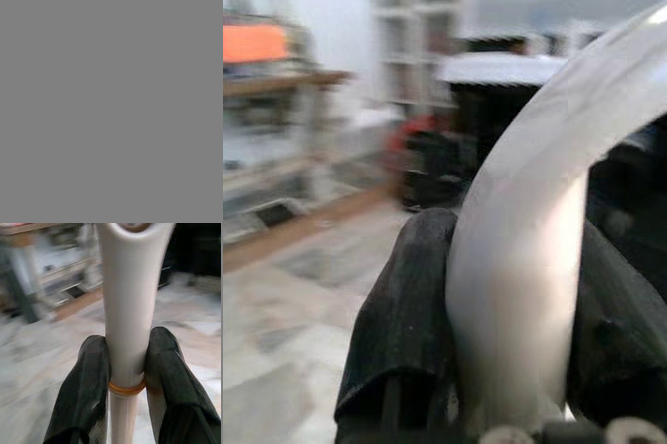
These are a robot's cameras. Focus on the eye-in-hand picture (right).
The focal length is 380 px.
Query: How far from the camera would you say point x=624, y=81 is?
Result: approximately 2.7 inches
Query: How far does point x=576, y=103 lie from the point of view of this shot?
Result: approximately 2.9 inches
Query: what depth is point x=461, y=310 at
Result: approximately 2.4 inches
Query: Report the depth value at point x=507, y=384.
Result: approximately 2.4 inches
Query: From point x=624, y=81, how far is point x=576, y=103?
Result: approximately 0.4 inches
